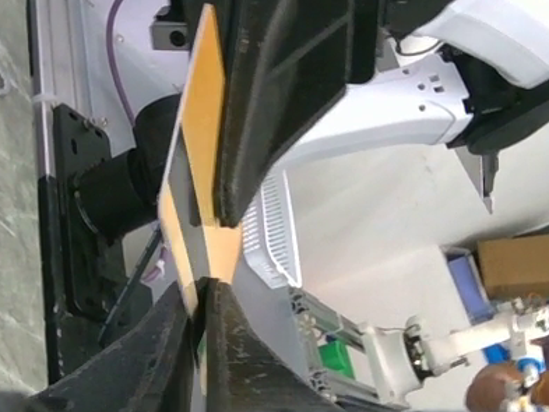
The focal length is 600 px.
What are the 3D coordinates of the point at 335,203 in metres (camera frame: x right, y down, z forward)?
(0.178, -0.007, 1.823)

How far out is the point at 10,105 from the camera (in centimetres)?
47.6

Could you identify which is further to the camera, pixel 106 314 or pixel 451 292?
pixel 451 292

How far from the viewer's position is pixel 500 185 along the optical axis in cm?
202.9

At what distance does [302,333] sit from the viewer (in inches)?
35.50

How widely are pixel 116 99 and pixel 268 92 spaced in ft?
1.744

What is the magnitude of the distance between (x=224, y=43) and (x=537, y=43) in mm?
336

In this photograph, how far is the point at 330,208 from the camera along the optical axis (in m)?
1.855

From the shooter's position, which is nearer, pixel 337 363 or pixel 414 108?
pixel 414 108

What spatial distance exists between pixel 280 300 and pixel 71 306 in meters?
0.472

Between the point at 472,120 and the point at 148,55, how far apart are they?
440mm

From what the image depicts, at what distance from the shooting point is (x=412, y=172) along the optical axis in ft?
5.822

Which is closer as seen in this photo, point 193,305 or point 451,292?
point 193,305

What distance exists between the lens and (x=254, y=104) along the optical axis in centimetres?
14.0

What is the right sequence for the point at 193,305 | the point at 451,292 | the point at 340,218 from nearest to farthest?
the point at 193,305
the point at 340,218
the point at 451,292

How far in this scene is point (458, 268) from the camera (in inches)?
99.58

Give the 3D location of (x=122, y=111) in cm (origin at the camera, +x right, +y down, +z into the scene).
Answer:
(-16.8, -10.4, 65.1)

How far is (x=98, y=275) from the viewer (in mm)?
473

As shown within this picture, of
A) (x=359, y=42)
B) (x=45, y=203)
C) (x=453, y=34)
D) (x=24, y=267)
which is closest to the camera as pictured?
(x=359, y=42)

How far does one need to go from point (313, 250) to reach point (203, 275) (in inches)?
79.71

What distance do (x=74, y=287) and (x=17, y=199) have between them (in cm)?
7.9

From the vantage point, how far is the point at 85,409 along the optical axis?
6.8 centimetres

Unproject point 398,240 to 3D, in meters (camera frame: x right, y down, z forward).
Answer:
(0.459, 0.133, 2.302)
